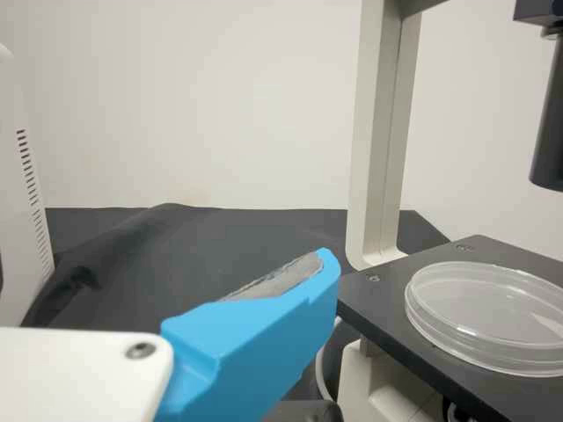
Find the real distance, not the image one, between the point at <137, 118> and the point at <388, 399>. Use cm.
88.5 cm

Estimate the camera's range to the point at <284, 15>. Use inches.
33.7 in

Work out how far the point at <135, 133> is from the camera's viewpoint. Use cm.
97.1 cm

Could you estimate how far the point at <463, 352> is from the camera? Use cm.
19.4 cm

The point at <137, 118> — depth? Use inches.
37.7 in

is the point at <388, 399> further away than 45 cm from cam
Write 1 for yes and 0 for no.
0

